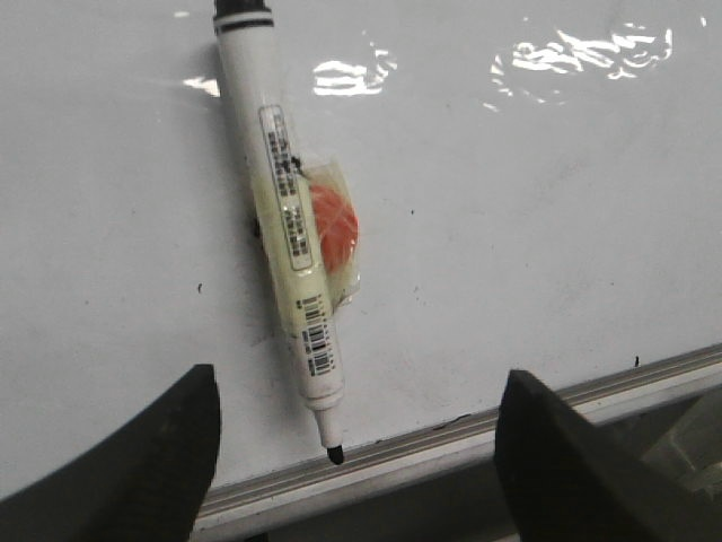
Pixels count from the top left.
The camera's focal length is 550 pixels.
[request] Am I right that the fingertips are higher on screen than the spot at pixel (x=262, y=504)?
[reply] Yes.
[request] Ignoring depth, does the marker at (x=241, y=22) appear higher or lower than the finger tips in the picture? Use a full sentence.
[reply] The marker at (x=241, y=22) is higher in the picture.
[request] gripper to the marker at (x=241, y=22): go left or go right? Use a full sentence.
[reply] To center on the marker, the arm must translate left.
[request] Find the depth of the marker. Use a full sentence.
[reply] The estimated depth of the marker from the camera is 14.0 cm.
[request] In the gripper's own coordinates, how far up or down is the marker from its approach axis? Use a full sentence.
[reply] In the wrist view, the vertical jog that puts the tool tip in line with the marker is 7.6 cm up.
